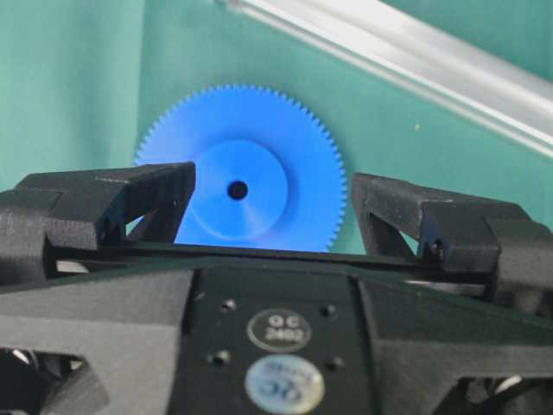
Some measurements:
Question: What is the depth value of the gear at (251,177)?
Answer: About 28.8 centimeters.

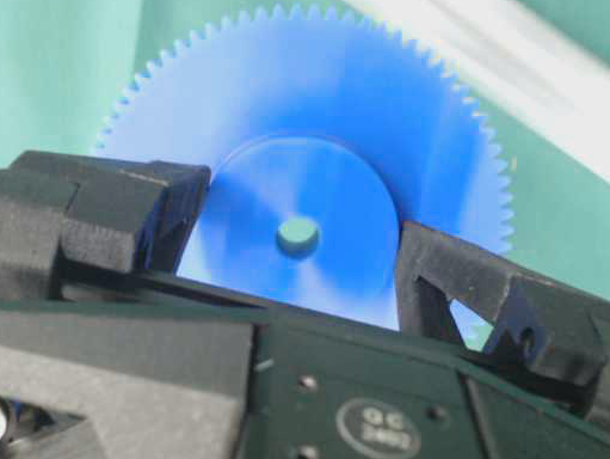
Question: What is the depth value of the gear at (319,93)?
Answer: About 17.7 centimeters.

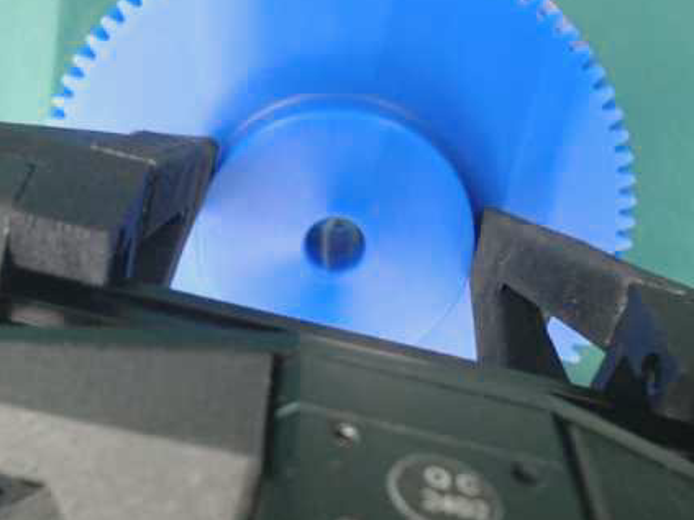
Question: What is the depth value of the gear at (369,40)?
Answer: About 17.5 centimeters.

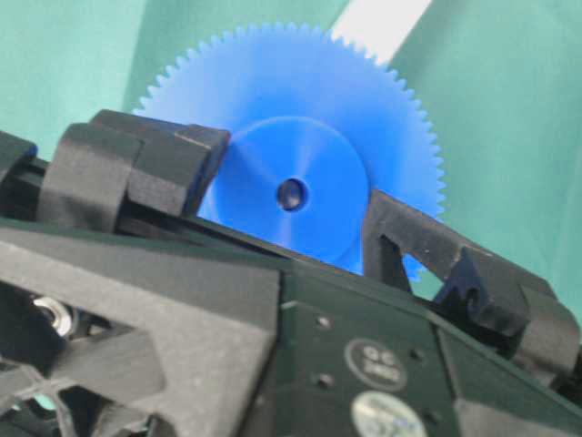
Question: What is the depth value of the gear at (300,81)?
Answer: About 17.3 centimeters.

